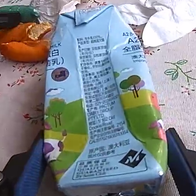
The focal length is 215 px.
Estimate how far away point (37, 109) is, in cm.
16.6
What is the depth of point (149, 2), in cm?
20.7
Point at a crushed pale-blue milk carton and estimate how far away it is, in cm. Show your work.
Pixel: (100, 98)
Edge pixels: (44, 114), (156, 97)
Apparent span = sqrt((156 - 44)^2 + (114 - 97)^2) = 113 px
Actual span: about 5.8 cm
Distance from the camera = focal length * actual span / apparent span = 215 * 5.8 / 113 = 11.0 cm
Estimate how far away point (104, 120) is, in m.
0.100
